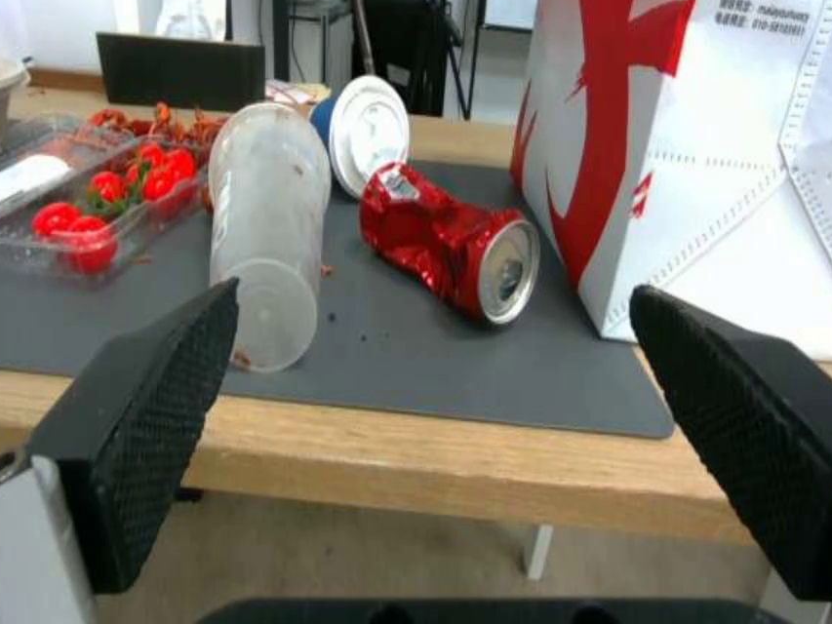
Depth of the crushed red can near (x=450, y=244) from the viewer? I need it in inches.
Approx. 12.5 in

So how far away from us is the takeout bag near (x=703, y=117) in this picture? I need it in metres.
Approx. 0.269 m

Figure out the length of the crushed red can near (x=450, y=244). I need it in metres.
Approx. 0.141 m

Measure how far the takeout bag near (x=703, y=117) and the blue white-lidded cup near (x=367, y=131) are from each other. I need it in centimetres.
Approx. 29.2 cm

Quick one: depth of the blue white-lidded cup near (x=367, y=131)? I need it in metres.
Approx. 0.475 m

